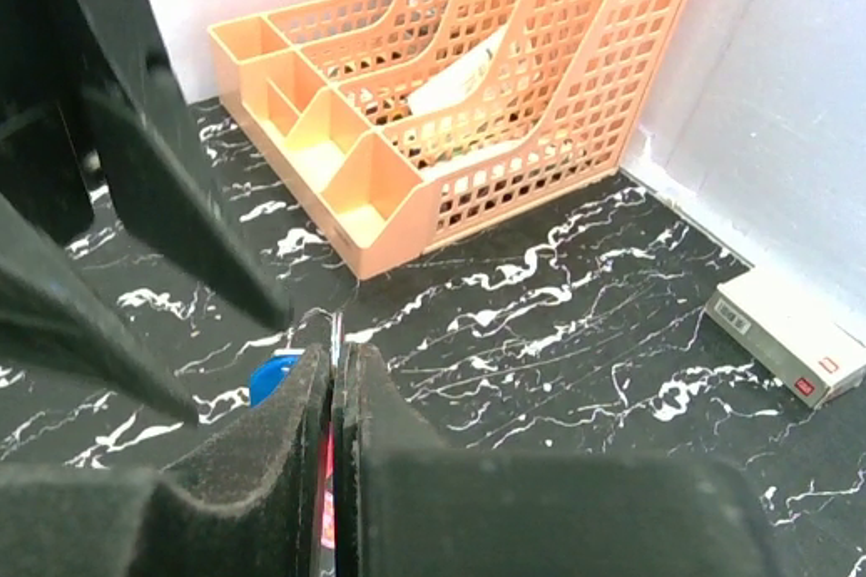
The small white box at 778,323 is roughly 6.6 cm across.
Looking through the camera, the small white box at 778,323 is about 52.4 cm away.
